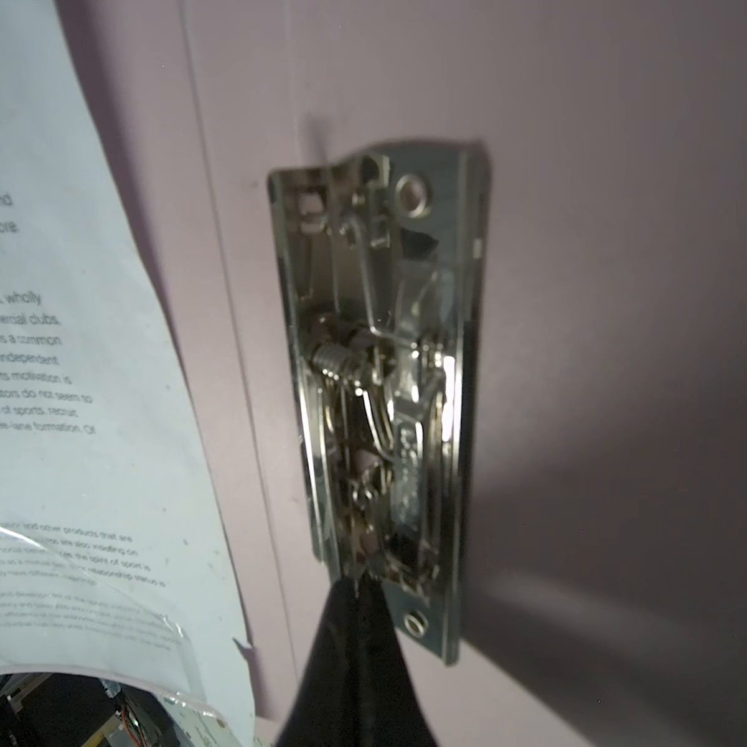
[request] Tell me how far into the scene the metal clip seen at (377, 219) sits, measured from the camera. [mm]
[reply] 65 mm
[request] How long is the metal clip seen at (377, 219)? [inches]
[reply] 3.1 in
